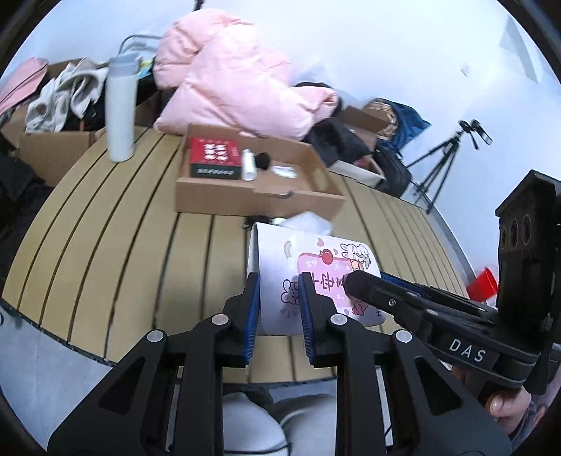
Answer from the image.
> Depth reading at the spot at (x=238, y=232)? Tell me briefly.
Close to 35.3 centimeters.
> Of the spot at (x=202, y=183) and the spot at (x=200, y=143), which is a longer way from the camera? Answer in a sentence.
That would be the spot at (x=200, y=143).
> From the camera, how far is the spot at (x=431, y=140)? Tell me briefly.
Around 114.4 centimeters.
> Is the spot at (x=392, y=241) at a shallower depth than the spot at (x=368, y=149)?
Yes.
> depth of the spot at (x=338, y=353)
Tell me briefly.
Roughly 6.4 centimeters.
